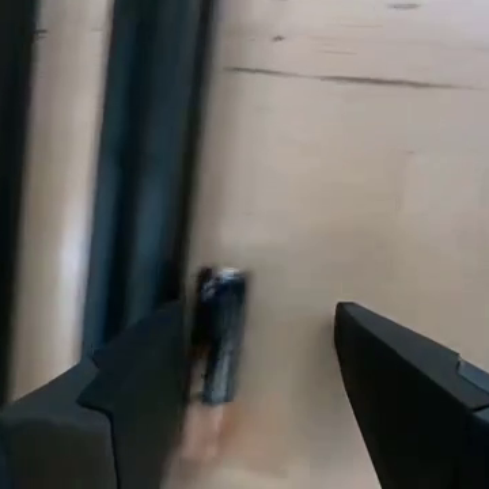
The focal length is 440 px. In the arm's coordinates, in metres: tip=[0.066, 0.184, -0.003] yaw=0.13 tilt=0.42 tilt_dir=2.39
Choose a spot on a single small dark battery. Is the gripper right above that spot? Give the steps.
Single small dark battery: pixel (220, 337)
Spot straight below the gripper: (270, 320)
Offset right in the image ≈ -0.013 m
Offset up in the image ≈ -0.004 m
Image right, in the arm's axes = (cos(yaw), sin(yaw)) = (cos(0.13), sin(0.13)) = (0.992, 0.130)
Image up, in the arm's axes = (-sin(yaw), cos(yaw)) = (-0.130, 0.992)
Move = offset right * image right + offset up * image up = -0.013 * (0.992, 0.130) + (-0.004) * (-0.130, 0.992) = (-0.012, -0.006) m
New position = tip + move = (0.066, 0.184) + (-0.012, -0.006) = (0.054, 0.178) m
Distance to move = sqrt((-0.012)^2 + (-0.006)^2) = 0.013 m
Lined up (within 0.02 m)? 0.013 < 0.02, so yes
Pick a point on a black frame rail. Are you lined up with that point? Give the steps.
Black frame rail: pixel (148, 163)
Spot straight below the gripper: (270, 320)
Offset right in the image ≈ -0.025 m
Offset up in the image ≈ 0.039 m
Image right, in the arm's axes = (cos(yaw), sin(yaw)) = (cos(0.13), sin(0.13)) = (0.992, 0.130)
Image up, in the arm's axes = (-sin(yaw), cos(yaw)) = (-0.130, 0.992)
Move = offset right * image right + offset up * image up = -0.025 * (0.992, 0.130) + 0.039 * (-0.130, 0.992) = (-0.030, 0.035) m
New position = tip + move = (0.066, 0.184) + (-0.030, 0.035) = (0.036, 0.219) m
Distance to move = sqrt((-0.030)^2 + 0.035^2) = 0.046 m
Lined up (within 0.02 m)? 0.046 >= 0.02, so no
